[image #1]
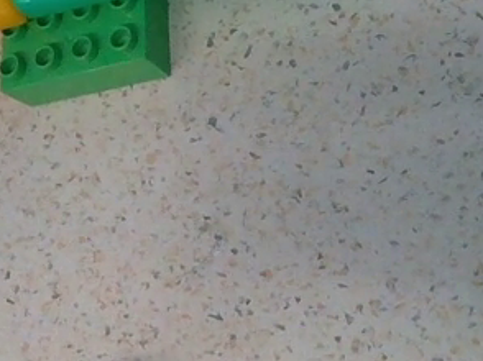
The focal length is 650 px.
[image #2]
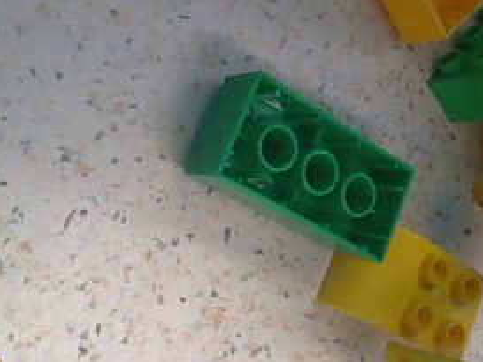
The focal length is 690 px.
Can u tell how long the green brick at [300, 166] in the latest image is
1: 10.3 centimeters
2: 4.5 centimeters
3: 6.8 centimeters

3

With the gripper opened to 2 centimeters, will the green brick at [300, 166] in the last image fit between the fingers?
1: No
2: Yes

1

